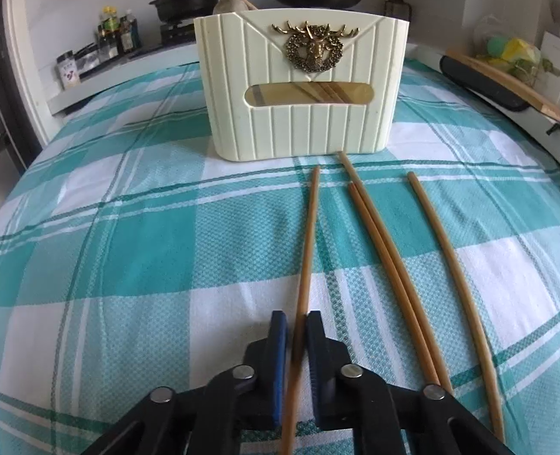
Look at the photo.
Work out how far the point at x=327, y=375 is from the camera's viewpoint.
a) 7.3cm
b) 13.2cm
a) 7.3cm
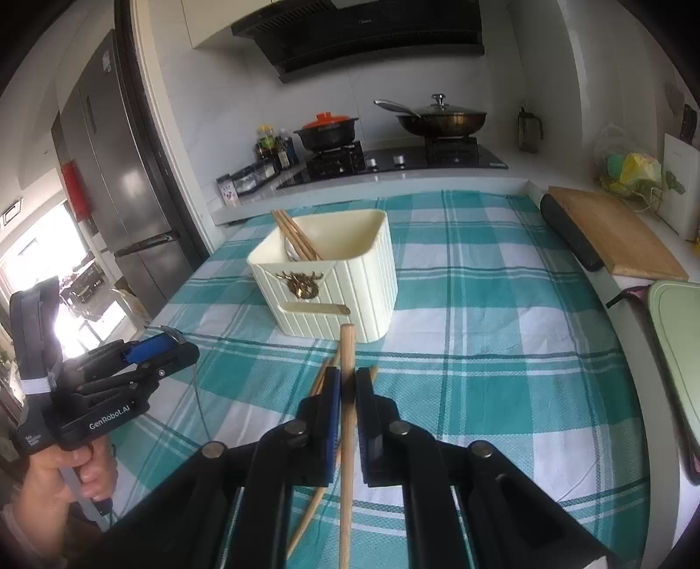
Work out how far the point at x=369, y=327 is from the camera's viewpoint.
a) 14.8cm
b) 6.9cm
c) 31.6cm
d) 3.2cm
c) 31.6cm
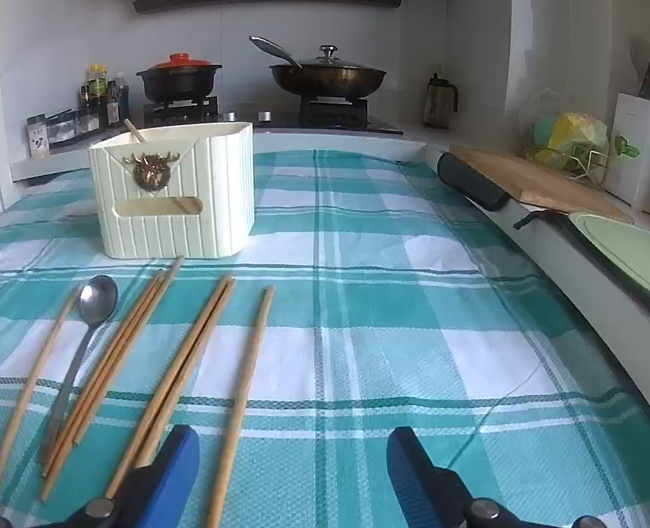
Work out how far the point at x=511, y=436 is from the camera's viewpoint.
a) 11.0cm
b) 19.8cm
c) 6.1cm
b) 19.8cm
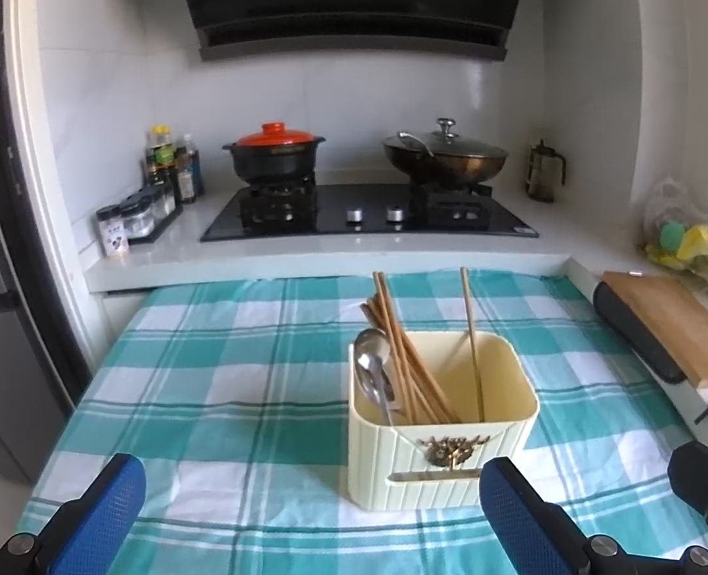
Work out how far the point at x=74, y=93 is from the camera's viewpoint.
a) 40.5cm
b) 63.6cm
b) 63.6cm
